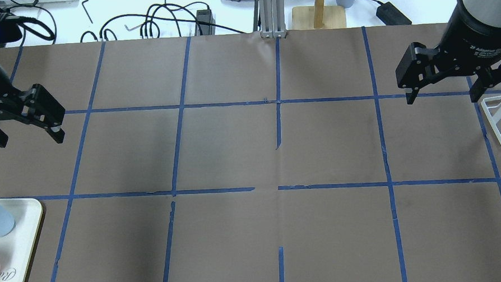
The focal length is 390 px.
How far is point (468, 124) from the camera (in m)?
0.926
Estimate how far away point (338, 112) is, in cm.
95.4
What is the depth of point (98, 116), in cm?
99.3
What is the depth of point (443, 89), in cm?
96.7
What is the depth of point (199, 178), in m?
0.905
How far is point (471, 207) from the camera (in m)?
0.838
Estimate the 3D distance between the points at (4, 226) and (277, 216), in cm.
59.7
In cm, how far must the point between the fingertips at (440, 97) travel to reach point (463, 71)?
7.4
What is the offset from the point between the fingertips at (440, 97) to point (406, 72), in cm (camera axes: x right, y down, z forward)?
-7.5, -1.4, -7.0
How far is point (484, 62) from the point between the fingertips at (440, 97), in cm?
12.7
